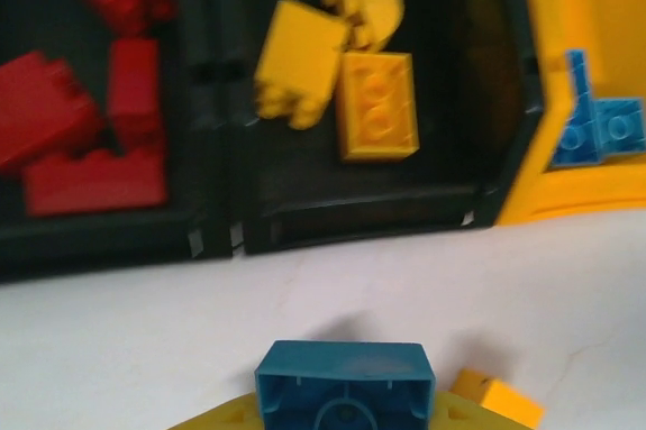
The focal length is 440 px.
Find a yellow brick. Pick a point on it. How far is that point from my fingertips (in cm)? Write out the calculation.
Where the fingertips would meet: at (348, 419), depth ≈ 9.4 cm
Yellow brick: at (376, 101), depth ≈ 20.8 cm
Forward = object depth - fingertip depth = 20.8 - 9.4 = 11.4 cm
Right of the fingertips ≈ 1.5 cm
Down from the fingertips ≈ -10.8 cm
Total distance = √(forward² + right² + down²) = √(11.4² + 1.5² + (-10.8)²) = 15.8 cm
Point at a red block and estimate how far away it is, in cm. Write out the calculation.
Location: (37, 112)
Opposite edges: (13, 60), (45, 152)
Size in the image = √((45 - 13)² + (152 - 60)²) = 97 px
Real size ≈ 3.6 cm
Distance from the camera = focal length · real size / size in the image = 440 · 3.6 / 97 = 16.3 cm
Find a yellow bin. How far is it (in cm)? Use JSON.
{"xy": [636, 31], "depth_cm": 24.6}
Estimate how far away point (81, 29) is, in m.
0.20
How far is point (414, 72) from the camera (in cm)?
23.7
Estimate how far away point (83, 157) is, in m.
0.17
